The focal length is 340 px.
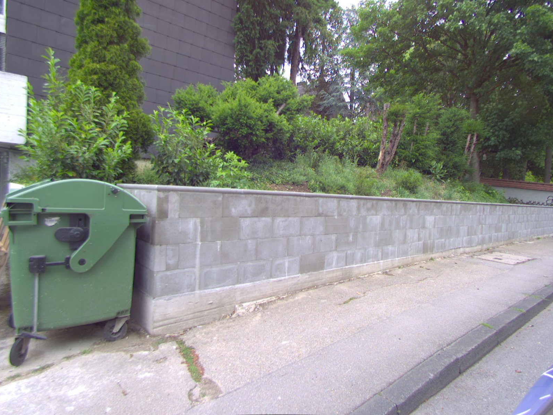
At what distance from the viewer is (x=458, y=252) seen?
788 cm

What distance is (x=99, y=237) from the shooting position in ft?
9.45

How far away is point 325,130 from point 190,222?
25.1 feet

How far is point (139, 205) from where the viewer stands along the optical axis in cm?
344

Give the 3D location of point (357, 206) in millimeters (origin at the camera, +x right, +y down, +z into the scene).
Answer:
(1259, -19, 5347)

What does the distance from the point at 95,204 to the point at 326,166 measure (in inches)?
250

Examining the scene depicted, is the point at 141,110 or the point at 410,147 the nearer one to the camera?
the point at 141,110

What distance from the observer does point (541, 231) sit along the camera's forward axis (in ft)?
41.5

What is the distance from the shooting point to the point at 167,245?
3.40 metres

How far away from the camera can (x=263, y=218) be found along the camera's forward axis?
13.7 ft

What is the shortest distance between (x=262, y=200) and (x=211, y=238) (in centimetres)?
79

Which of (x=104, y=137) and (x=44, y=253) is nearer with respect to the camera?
(x=44, y=253)

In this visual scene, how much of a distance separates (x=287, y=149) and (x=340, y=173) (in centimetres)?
241

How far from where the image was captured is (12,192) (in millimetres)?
2564

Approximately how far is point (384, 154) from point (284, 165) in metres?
4.22

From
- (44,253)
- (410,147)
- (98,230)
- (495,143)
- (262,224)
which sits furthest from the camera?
(495,143)

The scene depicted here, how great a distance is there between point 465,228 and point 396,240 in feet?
9.87

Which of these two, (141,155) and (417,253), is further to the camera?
(417,253)

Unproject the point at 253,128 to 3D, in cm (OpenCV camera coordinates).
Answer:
(-42, -139, 628)

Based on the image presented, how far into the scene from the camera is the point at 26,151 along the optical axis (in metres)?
3.97

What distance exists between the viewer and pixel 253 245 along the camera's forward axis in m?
4.09

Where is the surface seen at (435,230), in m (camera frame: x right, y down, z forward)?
(3.32, 0.45, 7.14)

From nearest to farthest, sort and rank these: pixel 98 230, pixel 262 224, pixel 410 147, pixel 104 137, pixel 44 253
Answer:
pixel 44 253 → pixel 98 230 → pixel 262 224 → pixel 104 137 → pixel 410 147
